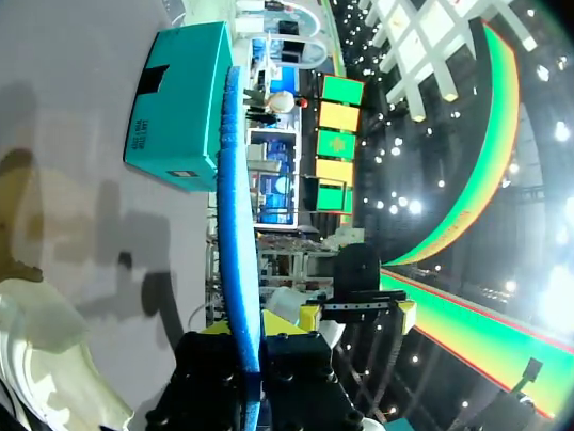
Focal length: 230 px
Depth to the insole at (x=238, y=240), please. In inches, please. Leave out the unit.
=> 2.3
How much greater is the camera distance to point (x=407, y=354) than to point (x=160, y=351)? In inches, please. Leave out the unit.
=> 141.7
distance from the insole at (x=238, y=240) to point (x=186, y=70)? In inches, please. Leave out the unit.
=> 14.7
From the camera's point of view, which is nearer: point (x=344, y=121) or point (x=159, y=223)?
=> point (x=159, y=223)
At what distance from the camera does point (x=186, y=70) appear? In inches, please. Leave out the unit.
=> 11.5
